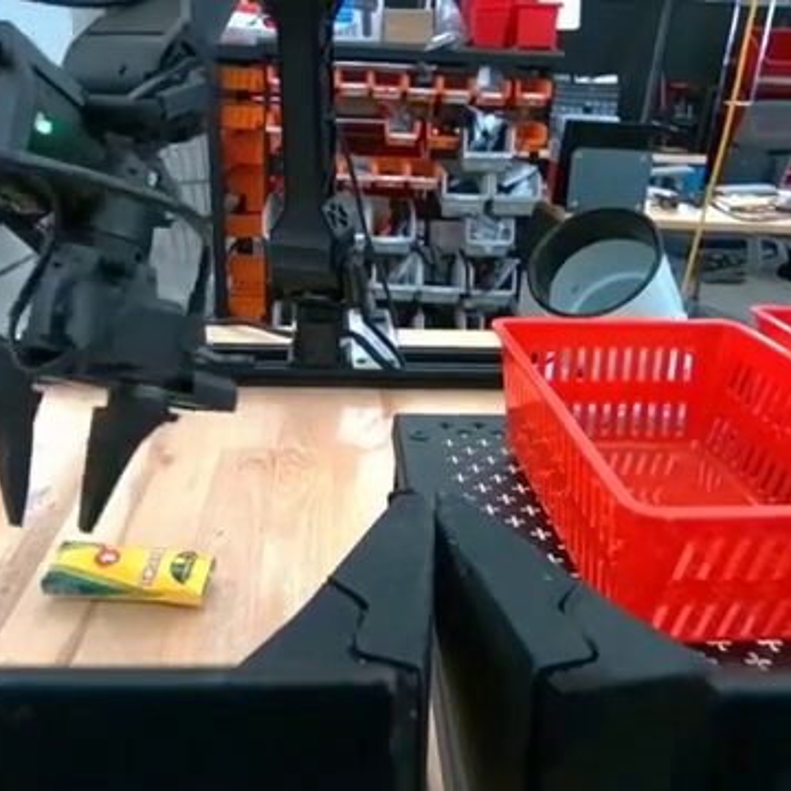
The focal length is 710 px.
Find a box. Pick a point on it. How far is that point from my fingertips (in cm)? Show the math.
Where the fingertips would meet: at (426, 520), depth: about 10.9 cm
Box: at (128, 572), depth: about 41.9 cm
Ahead = object depth - fingertip depth = 41.9 - 10.9 = 31.0 cm
Right of the fingertips: about -14.5 cm
Down from the fingertips: about 8.3 cm
Total distance = sqrt(ahead^2 + right^2 + down^2) = sqrt(31.0^2 + (-14.5)^2 + 8.3^2) = 35.2 cm
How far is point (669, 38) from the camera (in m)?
3.896
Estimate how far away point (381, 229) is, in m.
2.263
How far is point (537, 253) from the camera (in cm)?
60.4
